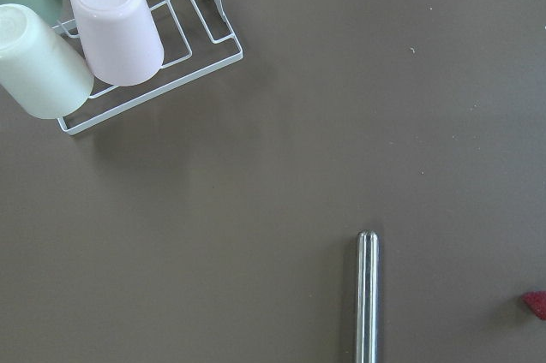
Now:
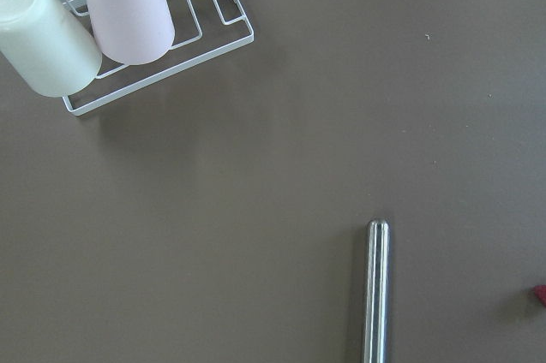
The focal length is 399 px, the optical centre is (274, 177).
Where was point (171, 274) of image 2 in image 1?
[165, 288]
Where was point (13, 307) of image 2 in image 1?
[11, 324]
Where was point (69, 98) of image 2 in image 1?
[64, 118]
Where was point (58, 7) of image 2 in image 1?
[49, 33]
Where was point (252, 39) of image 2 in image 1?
[241, 57]
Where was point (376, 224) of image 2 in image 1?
[366, 235]
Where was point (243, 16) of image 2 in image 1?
[232, 34]
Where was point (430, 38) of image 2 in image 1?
[415, 51]
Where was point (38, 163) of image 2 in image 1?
[34, 183]
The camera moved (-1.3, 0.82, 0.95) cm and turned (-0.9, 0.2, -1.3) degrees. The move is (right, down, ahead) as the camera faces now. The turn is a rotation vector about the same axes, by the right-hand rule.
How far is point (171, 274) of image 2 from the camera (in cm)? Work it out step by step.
In image 1: (165, 288)
Lens distortion: small
Corrected for the turn = (165, 288) rotated by (0.9, -0.2, 1.3) degrees = (162, 279)
Disparity in x = 162 − 171 = -9 px, too small to triangulate
Depth by eye ≈ 42.6 cm
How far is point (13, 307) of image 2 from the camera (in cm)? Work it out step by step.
In image 1: (11, 324)
Lens distortion: small
Corrected for the turn = (11, 324) rotated by (0.9, -0.2, 1.3) degrees = (7, 311)
Disparity in x = 7 − 13 = -6 px, too small to triangulate
Depth by eye ≈ 41.7 cm
